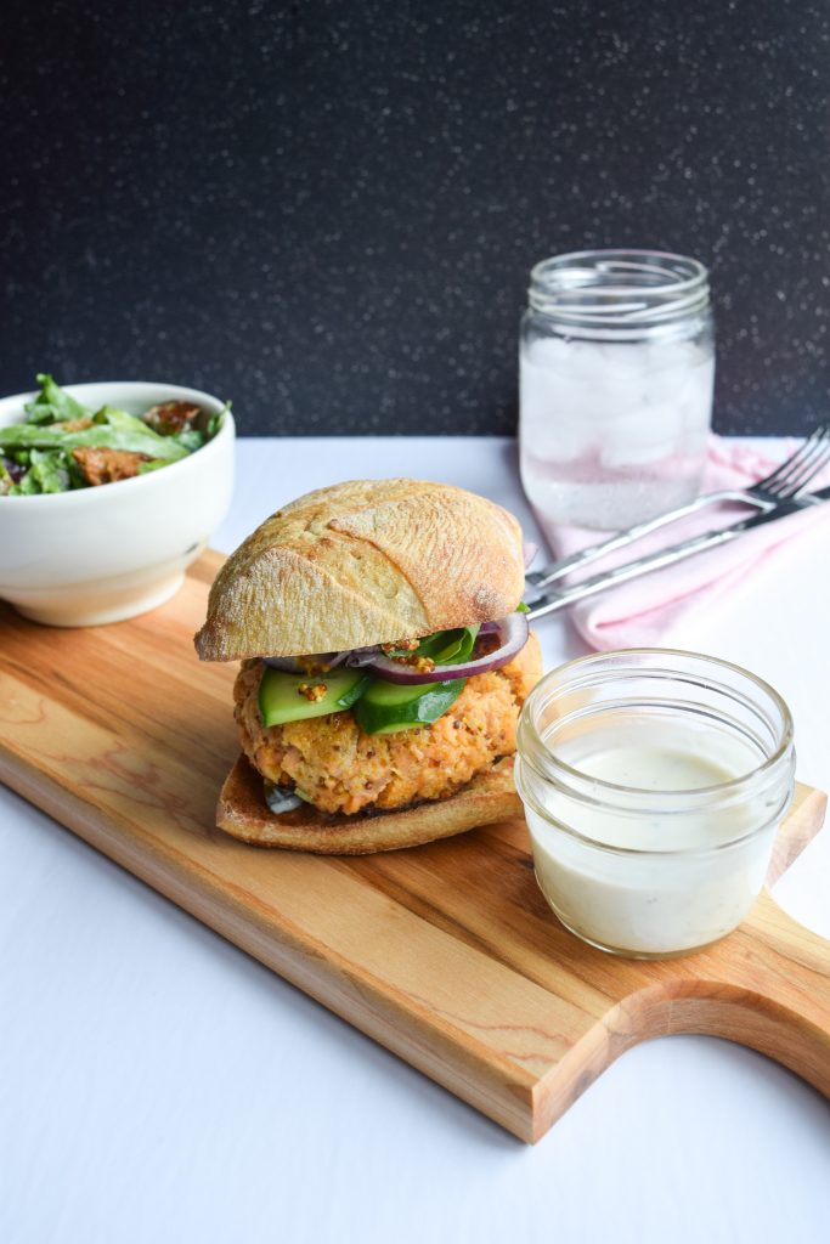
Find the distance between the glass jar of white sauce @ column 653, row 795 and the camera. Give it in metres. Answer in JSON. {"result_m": 0.461}
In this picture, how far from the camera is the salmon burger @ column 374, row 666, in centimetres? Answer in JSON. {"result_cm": 51.6}
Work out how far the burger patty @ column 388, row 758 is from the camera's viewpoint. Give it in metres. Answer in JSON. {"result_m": 0.515}
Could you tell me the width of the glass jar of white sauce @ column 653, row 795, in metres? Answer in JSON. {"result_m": 0.070}
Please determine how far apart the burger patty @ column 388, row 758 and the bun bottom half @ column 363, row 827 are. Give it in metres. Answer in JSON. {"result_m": 0.021}
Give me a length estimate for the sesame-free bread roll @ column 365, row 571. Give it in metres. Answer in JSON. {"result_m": 0.088}
